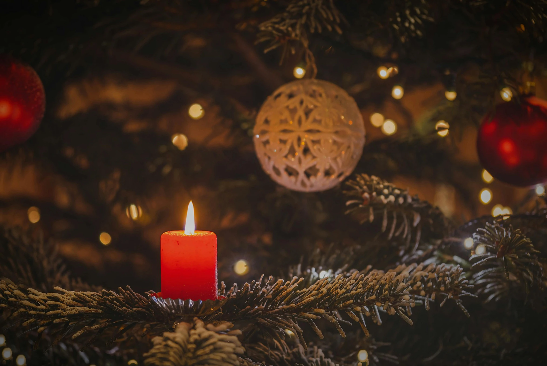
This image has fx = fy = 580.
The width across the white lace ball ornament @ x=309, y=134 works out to 3.5 inches.
